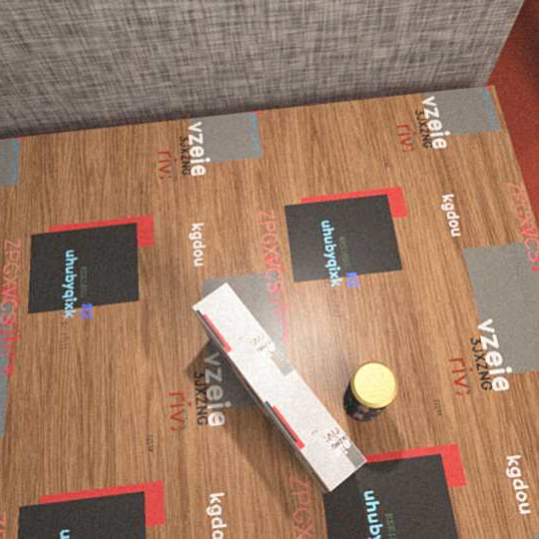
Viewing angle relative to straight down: 22°
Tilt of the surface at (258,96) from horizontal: 90°
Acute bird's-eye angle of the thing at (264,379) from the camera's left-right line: 53°
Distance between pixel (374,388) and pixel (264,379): 12.5 cm
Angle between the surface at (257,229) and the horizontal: 0°
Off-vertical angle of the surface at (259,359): 90°
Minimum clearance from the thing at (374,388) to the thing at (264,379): 3.7 cm
